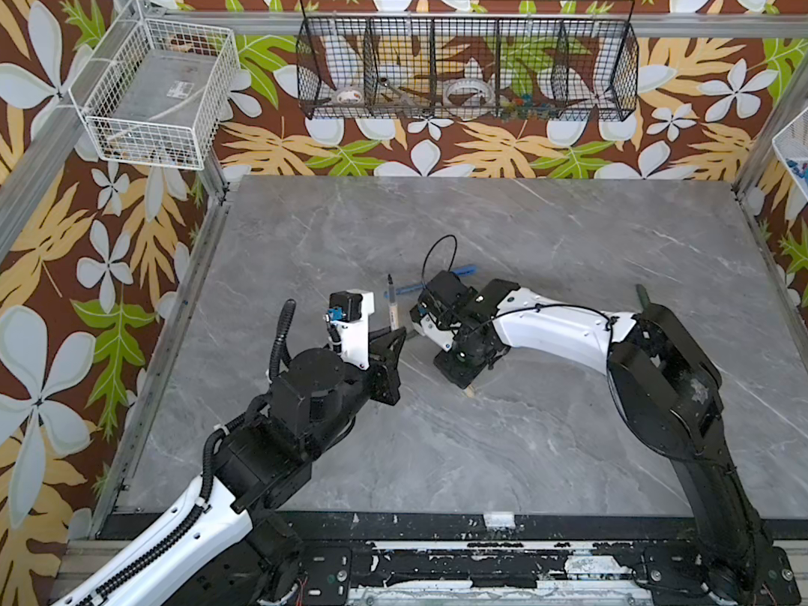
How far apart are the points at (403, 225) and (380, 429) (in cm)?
43.2
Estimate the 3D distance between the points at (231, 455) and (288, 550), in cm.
19.3
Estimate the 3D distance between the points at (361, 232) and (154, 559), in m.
0.744
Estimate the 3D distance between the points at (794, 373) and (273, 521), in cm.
86.9
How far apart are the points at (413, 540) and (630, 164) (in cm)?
87.1
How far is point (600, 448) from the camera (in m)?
0.868
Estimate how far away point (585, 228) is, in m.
1.157
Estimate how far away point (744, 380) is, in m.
0.943
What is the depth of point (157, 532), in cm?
48.8
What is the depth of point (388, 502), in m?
0.819
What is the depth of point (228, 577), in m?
0.601
